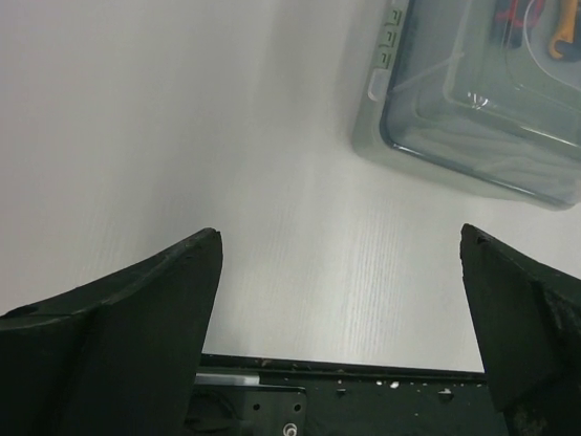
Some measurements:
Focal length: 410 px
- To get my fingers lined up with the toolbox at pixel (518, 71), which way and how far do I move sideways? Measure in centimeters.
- Approximately 12.6 centimeters right.
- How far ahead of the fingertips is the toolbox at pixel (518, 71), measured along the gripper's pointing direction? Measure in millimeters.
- 166 millimeters.
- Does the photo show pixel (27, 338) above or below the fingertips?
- Pixel (27, 338) appears below the fingertips in the photo.
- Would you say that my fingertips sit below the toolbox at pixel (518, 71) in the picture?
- Yes.
